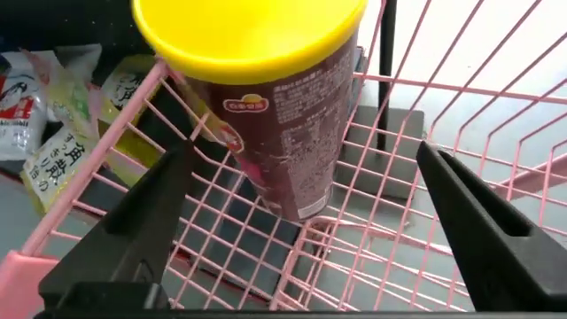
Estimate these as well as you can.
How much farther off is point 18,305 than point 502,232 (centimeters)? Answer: 9cm.
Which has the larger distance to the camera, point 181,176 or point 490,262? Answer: Point 181,176.
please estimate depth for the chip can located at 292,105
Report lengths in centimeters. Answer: 9cm.
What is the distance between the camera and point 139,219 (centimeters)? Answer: 8cm.
